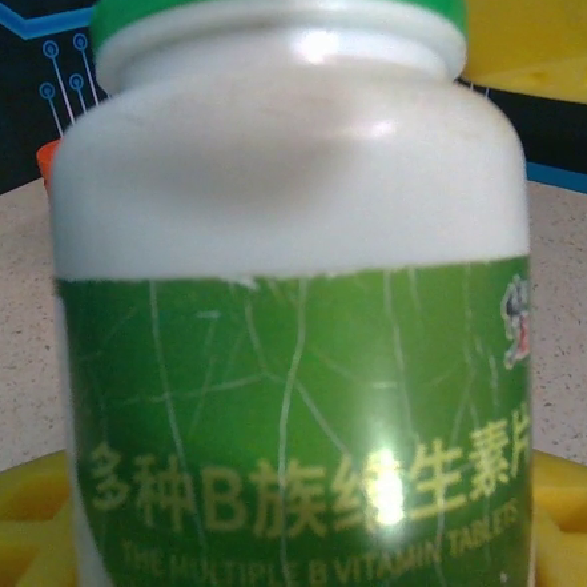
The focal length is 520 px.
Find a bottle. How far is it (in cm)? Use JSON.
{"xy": [289, 208], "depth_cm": 4.6}
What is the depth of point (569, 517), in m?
0.07
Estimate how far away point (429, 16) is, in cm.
5.2
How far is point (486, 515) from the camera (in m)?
0.05
